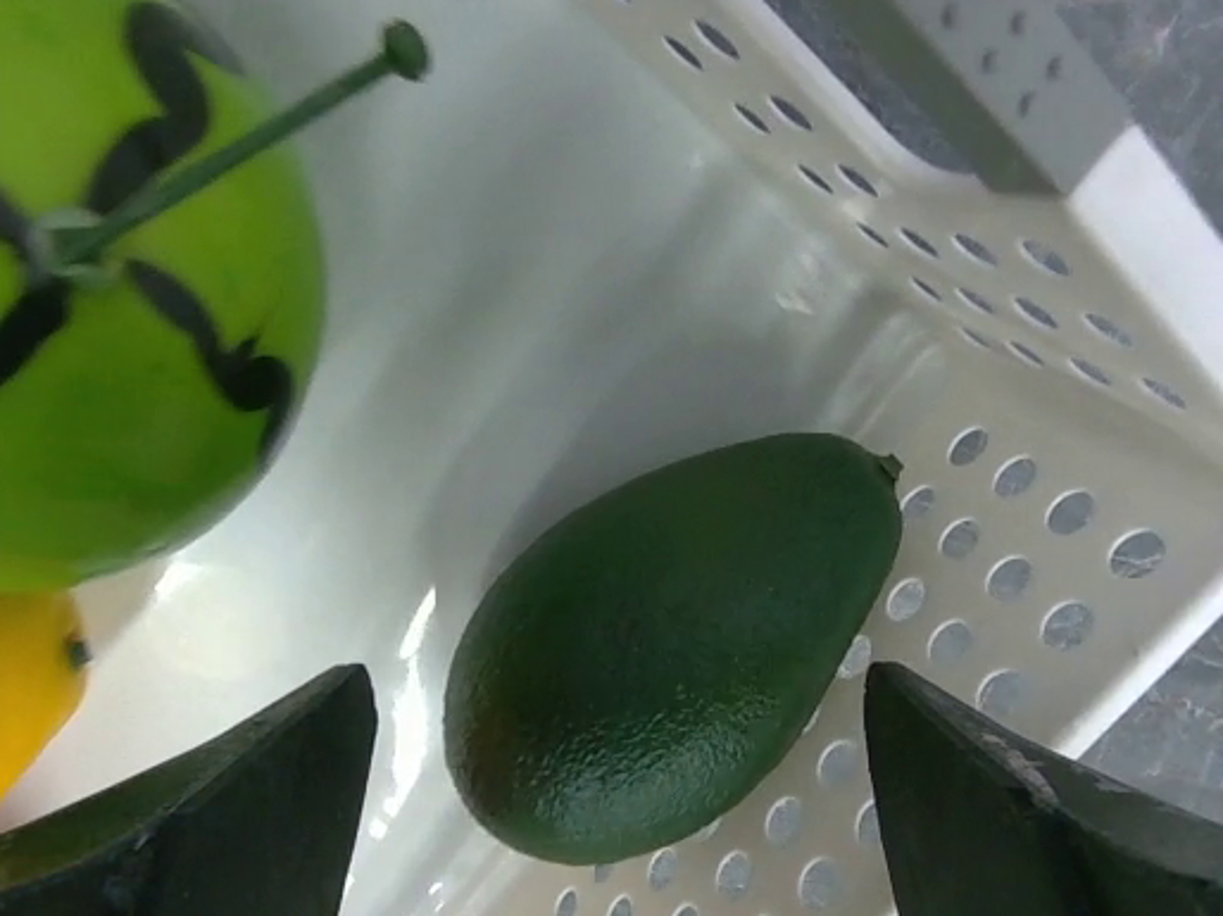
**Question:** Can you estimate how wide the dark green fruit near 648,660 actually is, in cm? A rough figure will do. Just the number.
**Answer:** 6

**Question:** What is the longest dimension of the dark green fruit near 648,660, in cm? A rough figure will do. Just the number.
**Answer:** 9

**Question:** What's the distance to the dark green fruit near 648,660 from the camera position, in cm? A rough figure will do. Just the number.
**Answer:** 15

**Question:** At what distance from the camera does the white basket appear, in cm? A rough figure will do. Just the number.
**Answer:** 17

